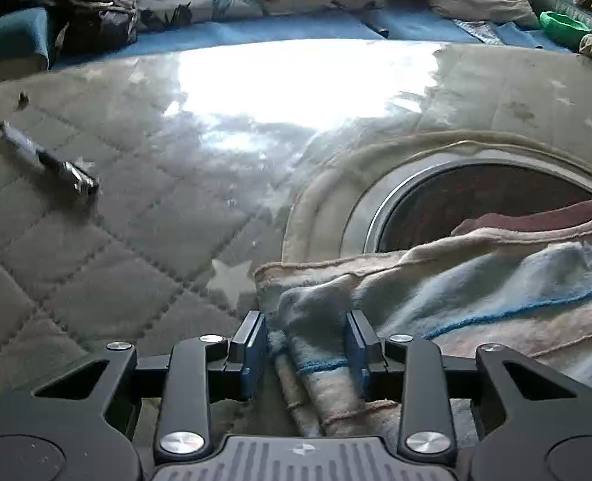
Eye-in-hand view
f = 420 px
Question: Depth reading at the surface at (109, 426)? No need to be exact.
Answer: about 6 cm

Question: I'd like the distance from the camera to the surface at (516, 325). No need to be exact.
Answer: about 17 cm

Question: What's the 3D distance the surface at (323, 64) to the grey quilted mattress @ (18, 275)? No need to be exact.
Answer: about 31 cm

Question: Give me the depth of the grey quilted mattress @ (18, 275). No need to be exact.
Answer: about 19 cm

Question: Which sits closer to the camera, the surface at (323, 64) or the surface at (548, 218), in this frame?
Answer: the surface at (548, 218)

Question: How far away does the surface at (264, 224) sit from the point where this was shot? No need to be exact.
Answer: about 22 cm

